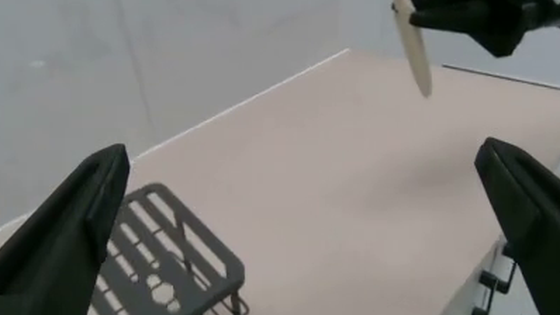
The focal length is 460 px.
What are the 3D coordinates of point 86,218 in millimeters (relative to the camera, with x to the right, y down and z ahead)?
(-42, 13, 97)

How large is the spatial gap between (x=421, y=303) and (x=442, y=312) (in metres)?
0.02

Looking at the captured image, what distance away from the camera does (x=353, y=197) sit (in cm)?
67.1

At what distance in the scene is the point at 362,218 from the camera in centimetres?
62.9

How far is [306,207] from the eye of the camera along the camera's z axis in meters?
0.66

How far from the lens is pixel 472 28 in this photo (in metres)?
0.45

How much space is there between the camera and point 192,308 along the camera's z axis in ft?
0.97

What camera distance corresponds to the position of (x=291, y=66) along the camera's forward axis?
3.583 feet

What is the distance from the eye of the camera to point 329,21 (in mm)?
1151

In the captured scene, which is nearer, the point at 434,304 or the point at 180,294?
the point at 180,294

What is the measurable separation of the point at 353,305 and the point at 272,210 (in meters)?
0.21

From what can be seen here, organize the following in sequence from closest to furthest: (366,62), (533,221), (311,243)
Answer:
(533,221), (311,243), (366,62)

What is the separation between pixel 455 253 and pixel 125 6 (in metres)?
0.61

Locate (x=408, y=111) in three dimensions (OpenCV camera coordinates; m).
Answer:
(0.248, -0.087, 0.900)

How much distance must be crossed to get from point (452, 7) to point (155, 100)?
1.772 feet

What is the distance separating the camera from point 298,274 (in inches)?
21.67

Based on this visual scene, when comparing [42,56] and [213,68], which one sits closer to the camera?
[42,56]

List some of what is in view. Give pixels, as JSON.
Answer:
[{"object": "knife", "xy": [401, 10]}, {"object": "rack", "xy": [169, 305]}]
